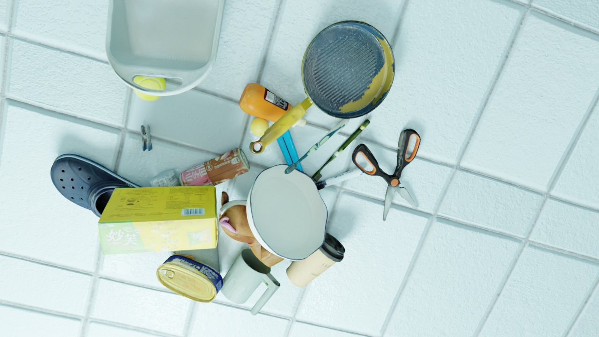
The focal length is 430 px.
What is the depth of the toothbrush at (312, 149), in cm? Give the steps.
Opposite edges: (285, 173), (347, 119)
Actual span across the line of sight ≈ 17.9 cm
Span in the image = sqrt((347 - 285)^2 + (173 - 119)^2) = 82 px
Distance = focal length * actual span / span in the image = 430 * 17.9 / 82 = 93.9 cm
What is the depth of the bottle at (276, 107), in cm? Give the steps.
Opposite edges: (241, 94), (306, 120)
Actual span across the line of sight ≈ 14.8 cm
Span in the image = sqrt((306 - 241)^2 + (120 - 94)^2) = 70 px
Distance = focal length * actual span / span in the image = 430 * 14.8 / 70 = 90.9 cm
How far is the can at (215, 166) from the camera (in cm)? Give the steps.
Opposite edges: (182, 185), (246, 158)
Actual span across the line of sight ≈ 15.3 cm
Span in the image = sqrt((246 - 182)^2 + (185 - 158)^2) = 69 px
Distance = focal length * actual span / span in the image = 430 * 15.3 / 69 = 95.3 cm
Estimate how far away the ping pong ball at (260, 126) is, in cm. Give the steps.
Opposite edges: (249, 126), (268, 126)
Actual span across the line of sight ≈ 4.2 cm
Span in the image = 268 - 249 = 19 px
Distance = focal length * actual span / span in the image = 430 * 4.2 / 19 = 95.1 cm
